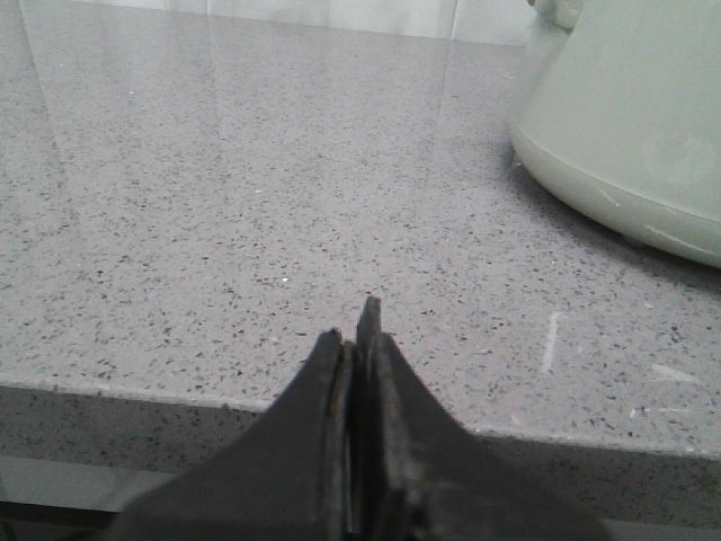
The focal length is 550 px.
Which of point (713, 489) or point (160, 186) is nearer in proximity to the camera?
point (713, 489)

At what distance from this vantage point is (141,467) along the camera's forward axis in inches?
7.43

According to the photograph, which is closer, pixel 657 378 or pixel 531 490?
pixel 531 490

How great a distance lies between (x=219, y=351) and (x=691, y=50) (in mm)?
217

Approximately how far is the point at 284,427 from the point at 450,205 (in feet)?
0.805

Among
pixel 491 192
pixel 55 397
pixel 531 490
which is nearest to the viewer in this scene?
pixel 531 490

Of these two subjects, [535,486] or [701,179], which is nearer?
[535,486]

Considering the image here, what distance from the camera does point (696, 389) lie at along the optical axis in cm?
20.0

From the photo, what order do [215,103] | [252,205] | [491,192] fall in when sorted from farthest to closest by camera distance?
[215,103], [491,192], [252,205]

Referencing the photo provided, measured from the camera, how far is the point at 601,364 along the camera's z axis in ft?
0.681

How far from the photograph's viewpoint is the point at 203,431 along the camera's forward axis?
7.12 inches

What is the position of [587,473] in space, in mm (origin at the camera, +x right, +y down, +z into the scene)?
(73, 73, 179)

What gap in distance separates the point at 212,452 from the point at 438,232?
154 mm

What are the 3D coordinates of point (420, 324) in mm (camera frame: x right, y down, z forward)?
(24, 31, 219)

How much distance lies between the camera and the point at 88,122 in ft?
1.226

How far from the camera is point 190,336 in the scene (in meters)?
0.203

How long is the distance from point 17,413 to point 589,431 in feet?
0.609

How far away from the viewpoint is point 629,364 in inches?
8.22

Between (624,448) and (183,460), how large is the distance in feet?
0.470

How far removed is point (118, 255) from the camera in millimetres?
243

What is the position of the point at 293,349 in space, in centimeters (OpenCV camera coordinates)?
(-2.5, 3.8, 20.1)

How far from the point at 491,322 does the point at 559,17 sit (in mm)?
154

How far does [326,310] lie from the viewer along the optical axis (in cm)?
22.2
